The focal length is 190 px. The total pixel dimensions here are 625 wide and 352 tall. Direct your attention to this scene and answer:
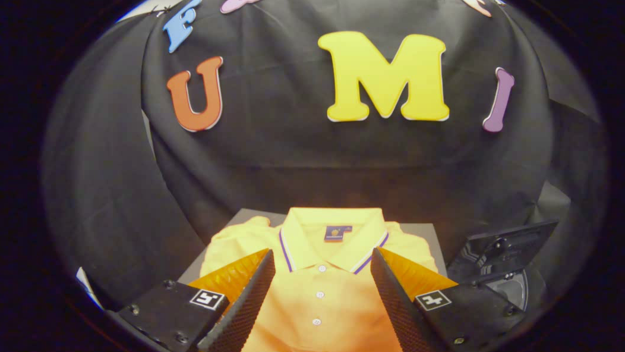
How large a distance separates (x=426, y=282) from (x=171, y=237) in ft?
3.424

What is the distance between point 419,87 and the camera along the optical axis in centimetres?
43.6

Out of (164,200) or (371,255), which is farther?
(164,200)

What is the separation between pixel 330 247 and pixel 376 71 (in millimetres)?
515

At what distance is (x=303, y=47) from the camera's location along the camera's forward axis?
1.472ft

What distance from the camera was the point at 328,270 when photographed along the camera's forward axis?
0.201m

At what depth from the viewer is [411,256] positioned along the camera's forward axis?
191mm

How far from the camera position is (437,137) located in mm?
525

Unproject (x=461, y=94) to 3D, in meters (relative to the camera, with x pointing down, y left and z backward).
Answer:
(-0.307, -0.473, -0.419)

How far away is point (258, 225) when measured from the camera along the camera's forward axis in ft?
0.931

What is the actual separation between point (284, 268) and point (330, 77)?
0.543m

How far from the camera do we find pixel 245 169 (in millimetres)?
717

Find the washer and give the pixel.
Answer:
(506, 252)

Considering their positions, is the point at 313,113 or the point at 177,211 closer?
the point at 313,113

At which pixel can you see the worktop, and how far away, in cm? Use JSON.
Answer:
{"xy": [418, 229], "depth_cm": 26.1}

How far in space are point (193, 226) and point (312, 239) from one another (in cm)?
91.6

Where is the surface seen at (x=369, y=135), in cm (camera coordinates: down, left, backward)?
(-14.7, -17.6, -57.0)

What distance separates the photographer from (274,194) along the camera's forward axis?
2.470 feet

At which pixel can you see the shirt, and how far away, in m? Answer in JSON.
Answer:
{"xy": [322, 305], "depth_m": 0.157}

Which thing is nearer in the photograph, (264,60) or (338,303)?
(338,303)
